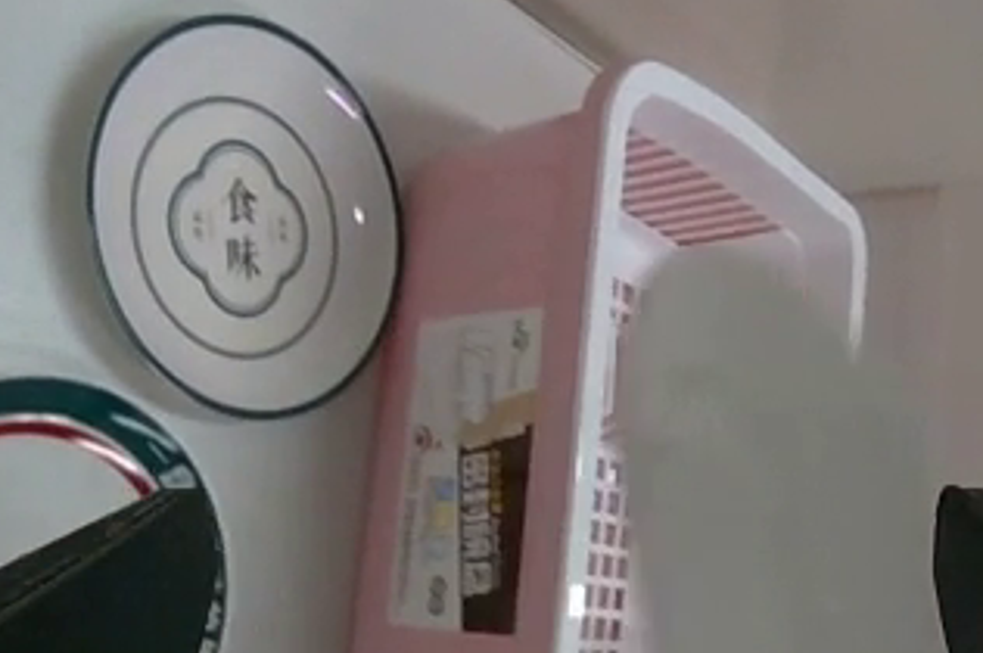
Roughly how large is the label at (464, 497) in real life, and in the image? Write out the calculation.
Physical span ≈ 14.6 cm
Edges: (453, 628), (481, 315)
Span in the image = √((481 - 453)² + (628 - 315)²) = 314 px
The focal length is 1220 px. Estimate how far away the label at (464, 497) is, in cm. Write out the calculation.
Depth = focal length · physical span / span in the image = 1220 · 14.6 / 314 = 56.7 cm
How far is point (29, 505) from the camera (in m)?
0.458
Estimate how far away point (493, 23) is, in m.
0.715
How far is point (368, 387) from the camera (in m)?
0.616
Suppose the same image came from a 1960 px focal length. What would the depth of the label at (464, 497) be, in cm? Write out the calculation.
Depth = focal length · physical span / span in the image = 1960 · 14.6 / 314 = 91.1 cm
